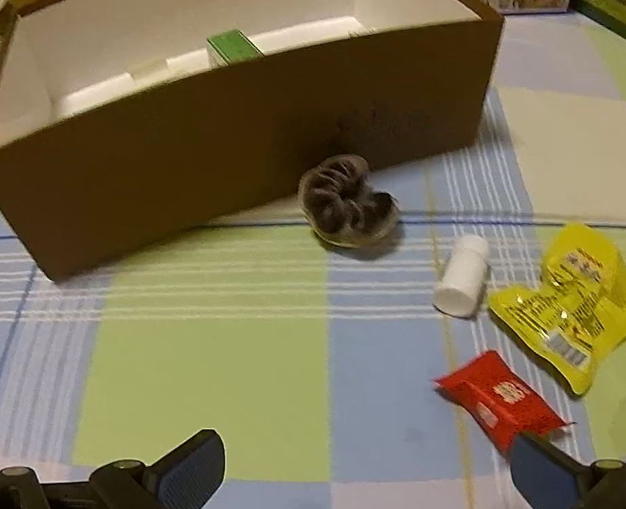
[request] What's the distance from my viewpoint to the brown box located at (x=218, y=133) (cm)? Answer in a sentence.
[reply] The brown box located at (x=218, y=133) lies at roughly 29.5 cm from the camera.
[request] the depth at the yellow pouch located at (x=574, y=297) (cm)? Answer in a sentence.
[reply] From the lens, the yellow pouch located at (x=574, y=297) is about 27.9 cm away.
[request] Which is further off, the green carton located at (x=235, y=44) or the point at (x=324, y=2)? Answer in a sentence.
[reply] Comparing how far the green carton located at (x=235, y=44) and the point at (x=324, y=2) are from the camera, the farther is the point at (x=324, y=2).
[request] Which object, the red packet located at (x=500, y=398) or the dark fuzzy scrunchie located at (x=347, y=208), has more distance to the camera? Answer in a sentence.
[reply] Depth comparison of the red packet located at (x=500, y=398) and the dark fuzzy scrunchie located at (x=347, y=208): the farther is the dark fuzzy scrunchie.
